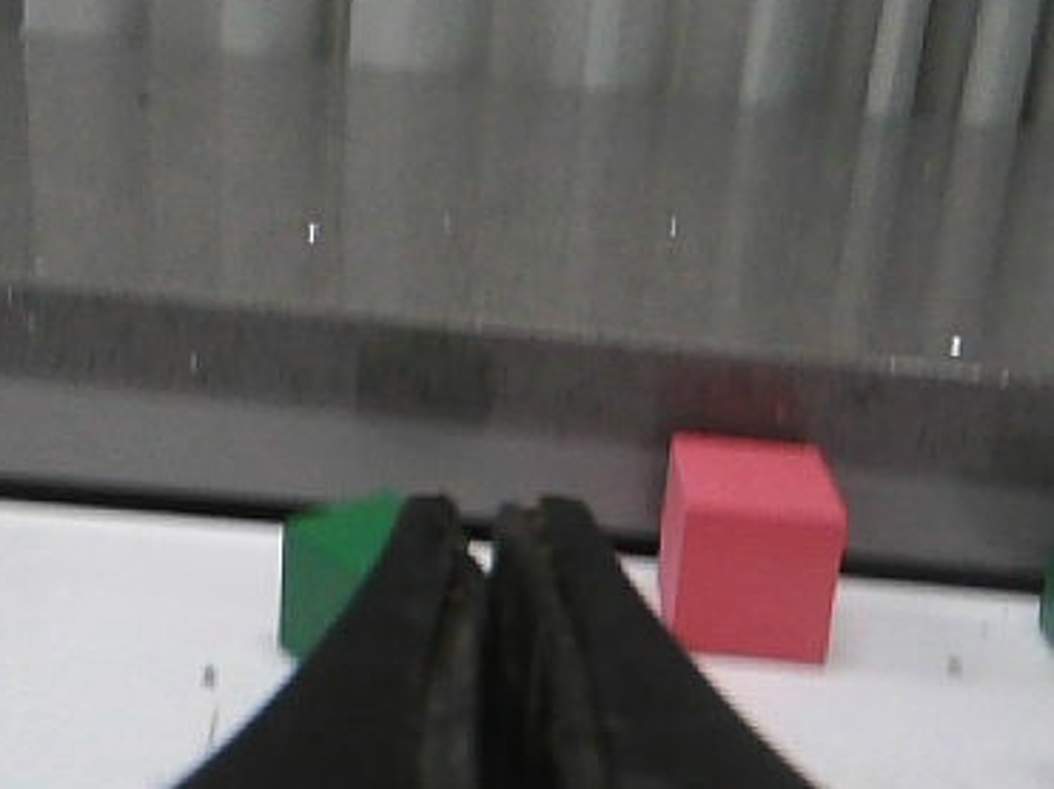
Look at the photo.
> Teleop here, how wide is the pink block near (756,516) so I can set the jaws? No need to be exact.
7 cm
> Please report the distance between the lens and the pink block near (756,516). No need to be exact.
51 cm
